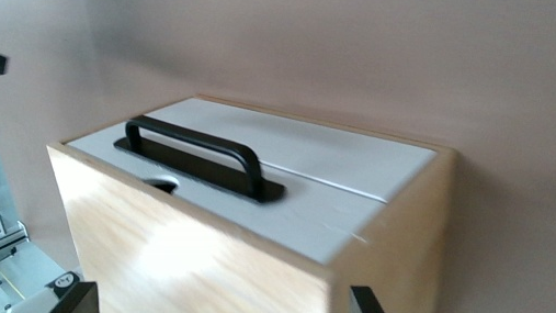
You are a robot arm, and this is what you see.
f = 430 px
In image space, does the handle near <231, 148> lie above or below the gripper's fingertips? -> above
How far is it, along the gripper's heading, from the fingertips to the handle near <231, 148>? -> 152 millimetres
